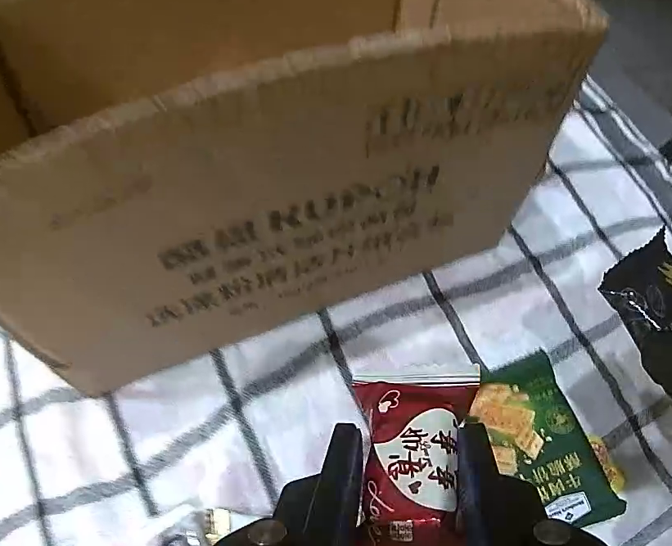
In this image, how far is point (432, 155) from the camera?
0.17 meters

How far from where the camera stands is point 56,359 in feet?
0.59

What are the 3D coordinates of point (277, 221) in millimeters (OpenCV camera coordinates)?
(-20, -17, 168)

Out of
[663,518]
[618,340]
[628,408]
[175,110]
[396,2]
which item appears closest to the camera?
[175,110]

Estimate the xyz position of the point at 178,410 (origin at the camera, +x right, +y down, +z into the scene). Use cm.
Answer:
(-7.6, 6.3, 22.4)

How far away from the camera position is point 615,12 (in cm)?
188.1

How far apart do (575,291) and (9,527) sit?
329 millimetres

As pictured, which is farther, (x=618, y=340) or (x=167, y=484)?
(x=618, y=340)

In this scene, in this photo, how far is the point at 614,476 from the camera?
7.55 inches

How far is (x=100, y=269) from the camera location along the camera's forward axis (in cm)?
14.8

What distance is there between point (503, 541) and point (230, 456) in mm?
165

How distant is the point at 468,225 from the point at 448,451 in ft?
0.47

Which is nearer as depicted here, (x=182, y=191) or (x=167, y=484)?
(x=182, y=191)

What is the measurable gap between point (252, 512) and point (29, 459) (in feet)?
0.40

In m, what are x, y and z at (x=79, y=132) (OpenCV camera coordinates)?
(-0.062, -0.034, 0.106)

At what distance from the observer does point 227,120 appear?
0.12 meters

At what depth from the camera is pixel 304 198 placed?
16.3cm

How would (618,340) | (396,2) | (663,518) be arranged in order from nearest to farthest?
(663,518)
(618,340)
(396,2)

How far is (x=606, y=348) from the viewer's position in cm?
24.1

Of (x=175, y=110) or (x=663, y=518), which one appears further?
(x=663, y=518)

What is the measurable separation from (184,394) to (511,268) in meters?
0.18

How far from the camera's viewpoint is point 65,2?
0.623 feet

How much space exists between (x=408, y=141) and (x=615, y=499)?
16.7cm
